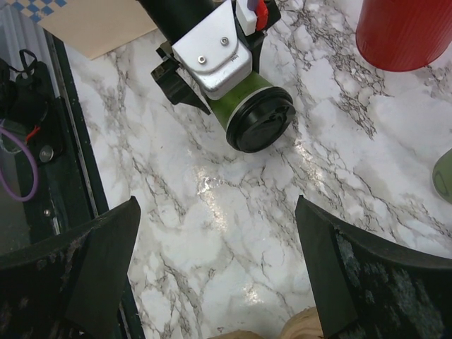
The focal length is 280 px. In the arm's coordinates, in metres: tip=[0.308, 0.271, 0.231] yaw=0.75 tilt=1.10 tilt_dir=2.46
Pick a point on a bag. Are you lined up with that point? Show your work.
Bag: pixel (94, 26)
Going straight down, the gripper lands at: (270, 220)
Error right in the picture ~ -0.248 m
Error up in the picture ~ 0.298 m
Picture right, in the arm's axes = (cos(yaw), sin(yaw)) = (cos(0.75), sin(0.75)) = (0.732, 0.682)
Picture up, in the arm's axes = (-sin(yaw), cos(yaw)) = (-0.682, 0.732)
Move = error right * picture right + error up * picture up = -0.248 * (0.732, 0.682) + 0.298 * (-0.682, 0.732) = (-0.385, 0.049) m
Goal = tip + move = (0.308, 0.271) + (-0.385, 0.049) = (-0.077, 0.320) m
Distance to move = sqrt((-0.385)**2 + 0.049**2) = 0.388 m
Lined up (within 0.02 m)? 0.388 >= 0.02, so no
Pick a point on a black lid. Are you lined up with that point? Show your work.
Black lid: pixel (264, 116)
Going straight down, the gripper lands at: (270, 220)
Error right in the picture ~ 0.012 m (measured parallel to the ground, though from here the point appears left of the landing spot)
Error up in the picture ~ 0.098 m
Picture right, in the arm's axes = (cos(yaw), sin(yaw)) = (cos(0.75), sin(0.75)) = (0.732, 0.682)
Picture up, in the arm's axes = (-sin(yaw), cos(yaw)) = (-0.682, 0.732)
Move = error right * picture right + error up * picture up = 0.012 * (0.732, 0.682) + 0.098 * (-0.682, 0.732) = (-0.058, 0.080) m
Goal = tip + move = (0.308, 0.271) + (-0.058, 0.080) = (0.250, 0.351) m
Distance to move = sqrt((-0.058)**2 + 0.080**2) = 0.099 m
Lined up (within 0.02 m)? 0.099 >= 0.02, so no
